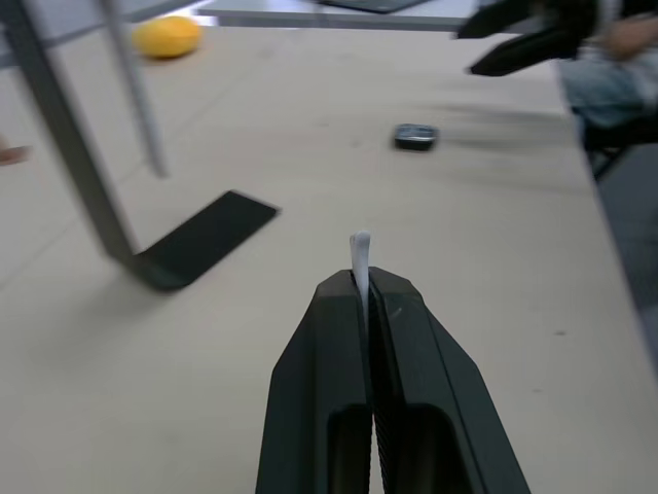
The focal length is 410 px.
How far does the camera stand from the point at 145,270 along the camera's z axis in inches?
10.27

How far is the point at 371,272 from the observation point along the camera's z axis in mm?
88

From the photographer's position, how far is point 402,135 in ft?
1.252

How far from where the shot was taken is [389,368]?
0.065 metres

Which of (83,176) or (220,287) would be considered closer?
(83,176)

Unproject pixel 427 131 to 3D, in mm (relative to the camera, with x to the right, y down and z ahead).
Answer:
(99, -112, 387)

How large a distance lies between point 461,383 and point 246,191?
307 mm

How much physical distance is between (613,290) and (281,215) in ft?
0.775

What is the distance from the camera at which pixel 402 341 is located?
0.068 m

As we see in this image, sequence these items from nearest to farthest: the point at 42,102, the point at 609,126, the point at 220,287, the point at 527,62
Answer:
the point at 42,102, the point at 220,287, the point at 527,62, the point at 609,126

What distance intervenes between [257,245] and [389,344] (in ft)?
0.779

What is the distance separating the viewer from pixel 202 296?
261mm

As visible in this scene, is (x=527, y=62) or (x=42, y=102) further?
(x=527, y=62)

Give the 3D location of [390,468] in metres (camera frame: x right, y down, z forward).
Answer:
(0.011, 0.037, 0.068)

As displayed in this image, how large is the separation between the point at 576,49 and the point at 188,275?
14.83 inches

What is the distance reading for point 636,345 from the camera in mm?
227

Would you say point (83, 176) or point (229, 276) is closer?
point (83, 176)

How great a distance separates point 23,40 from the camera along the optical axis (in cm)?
15.9

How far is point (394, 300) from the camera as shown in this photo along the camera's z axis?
0.076 meters

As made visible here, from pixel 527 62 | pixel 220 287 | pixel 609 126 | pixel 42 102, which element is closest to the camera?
pixel 42 102

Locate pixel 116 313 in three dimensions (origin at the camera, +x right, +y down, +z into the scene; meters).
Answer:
(-0.129, 0.041, 0.253)

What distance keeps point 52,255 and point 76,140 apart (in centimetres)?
14.5
